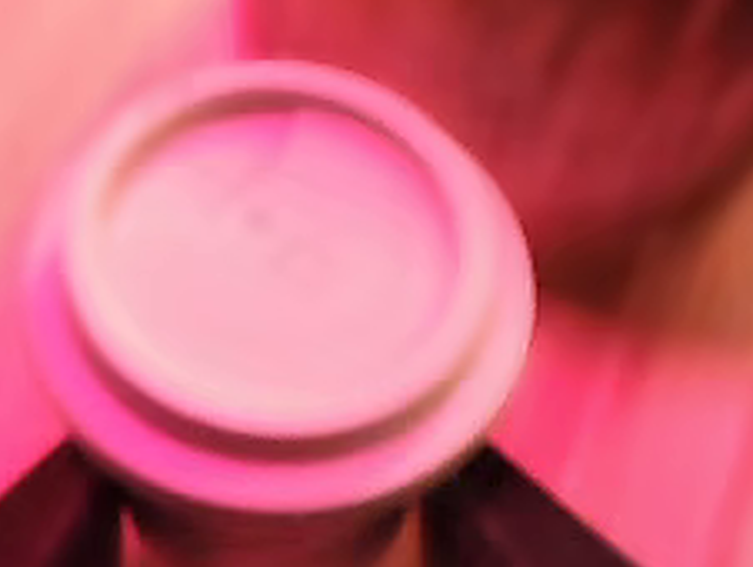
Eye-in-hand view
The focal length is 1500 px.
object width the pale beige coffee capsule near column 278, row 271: 3.1 centimeters
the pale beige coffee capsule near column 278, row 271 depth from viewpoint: 9.5 centimeters
